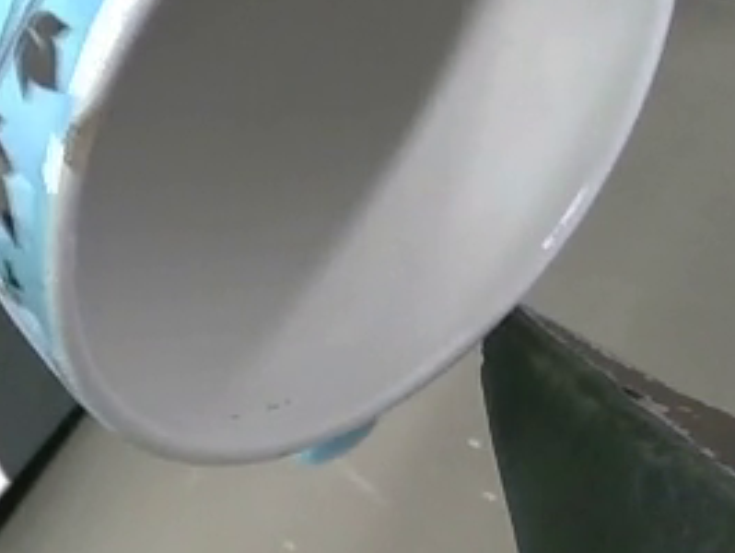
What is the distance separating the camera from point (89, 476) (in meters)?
0.541

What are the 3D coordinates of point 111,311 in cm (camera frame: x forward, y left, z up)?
(10.1, 2.4, -0.3)

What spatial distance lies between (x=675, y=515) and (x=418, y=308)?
4.0cm

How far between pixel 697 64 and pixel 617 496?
14.39 inches

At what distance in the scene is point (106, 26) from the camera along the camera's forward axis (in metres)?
0.079

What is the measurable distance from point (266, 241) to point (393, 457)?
346mm

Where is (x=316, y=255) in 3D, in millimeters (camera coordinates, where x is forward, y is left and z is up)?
(128, 6, 3)

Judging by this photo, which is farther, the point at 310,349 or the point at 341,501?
the point at 341,501

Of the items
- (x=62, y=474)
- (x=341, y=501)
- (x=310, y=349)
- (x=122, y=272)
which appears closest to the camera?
(x=122, y=272)

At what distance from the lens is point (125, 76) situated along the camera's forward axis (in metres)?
0.080

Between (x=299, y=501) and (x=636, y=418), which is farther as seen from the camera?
(x=299, y=501)

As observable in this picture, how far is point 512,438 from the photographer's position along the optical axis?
5.63 inches

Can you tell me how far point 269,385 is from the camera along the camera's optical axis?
119mm

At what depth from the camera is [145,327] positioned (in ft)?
0.351

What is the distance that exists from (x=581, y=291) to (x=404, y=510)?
11.1 cm

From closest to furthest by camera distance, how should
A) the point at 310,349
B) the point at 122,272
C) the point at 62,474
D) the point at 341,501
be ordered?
the point at 122,272 < the point at 310,349 < the point at 341,501 < the point at 62,474

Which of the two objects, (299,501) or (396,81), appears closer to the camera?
(396,81)

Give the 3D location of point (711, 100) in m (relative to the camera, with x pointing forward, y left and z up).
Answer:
(0.438, -0.130, 0.069)

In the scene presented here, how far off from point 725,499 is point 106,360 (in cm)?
5.3

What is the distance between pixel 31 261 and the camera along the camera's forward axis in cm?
8.7

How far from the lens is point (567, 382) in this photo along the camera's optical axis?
0.125 metres

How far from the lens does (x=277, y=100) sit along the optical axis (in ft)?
0.390

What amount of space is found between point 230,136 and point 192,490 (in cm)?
41.3
